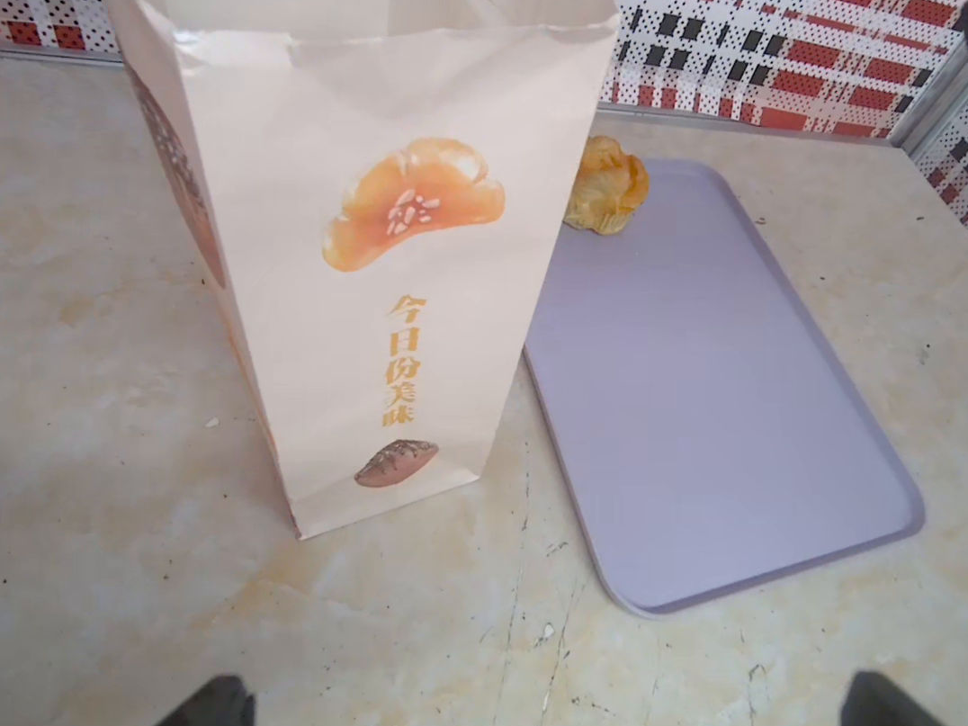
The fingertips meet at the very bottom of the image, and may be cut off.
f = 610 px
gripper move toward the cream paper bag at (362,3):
3.8 inches left, 4.1 inches up, 12.5 inches forward
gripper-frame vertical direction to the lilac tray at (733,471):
down
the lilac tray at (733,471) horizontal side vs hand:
right
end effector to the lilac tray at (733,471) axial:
11.3 inches
